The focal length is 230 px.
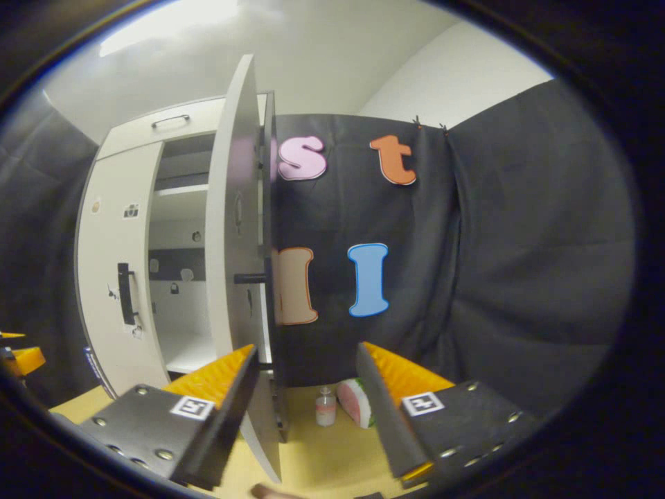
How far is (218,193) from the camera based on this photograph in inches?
5.78

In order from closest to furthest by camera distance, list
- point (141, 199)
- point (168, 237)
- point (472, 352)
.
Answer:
point (141, 199)
point (168, 237)
point (472, 352)

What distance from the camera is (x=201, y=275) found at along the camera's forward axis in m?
0.625

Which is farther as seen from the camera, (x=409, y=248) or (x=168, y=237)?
(x=409, y=248)

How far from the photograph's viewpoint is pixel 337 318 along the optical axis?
0.785 m

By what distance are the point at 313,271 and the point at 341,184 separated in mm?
375

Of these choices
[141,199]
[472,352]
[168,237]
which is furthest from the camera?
[472,352]

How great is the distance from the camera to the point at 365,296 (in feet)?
2.597

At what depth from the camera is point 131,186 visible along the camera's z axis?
323 millimetres

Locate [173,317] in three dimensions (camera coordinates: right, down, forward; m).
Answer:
(-0.540, 0.268, 0.587)

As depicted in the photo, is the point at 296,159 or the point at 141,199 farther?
the point at 296,159

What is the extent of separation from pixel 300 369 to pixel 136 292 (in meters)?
0.703

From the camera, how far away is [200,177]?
61.1 cm

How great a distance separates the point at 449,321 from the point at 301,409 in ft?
2.460

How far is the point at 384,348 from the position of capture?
31.91 inches

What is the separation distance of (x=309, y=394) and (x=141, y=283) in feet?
2.687

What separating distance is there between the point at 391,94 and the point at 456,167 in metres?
0.932

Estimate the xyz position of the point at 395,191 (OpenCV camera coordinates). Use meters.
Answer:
(0.248, -0.251, 0.809)

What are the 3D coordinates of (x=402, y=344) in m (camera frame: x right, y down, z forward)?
(0.303, 0.442, 0.824)

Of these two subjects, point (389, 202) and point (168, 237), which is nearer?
point (168, 237)

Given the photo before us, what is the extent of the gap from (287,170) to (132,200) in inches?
22.01

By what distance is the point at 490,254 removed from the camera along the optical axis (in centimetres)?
70.2

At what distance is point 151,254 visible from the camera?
1.904 ft
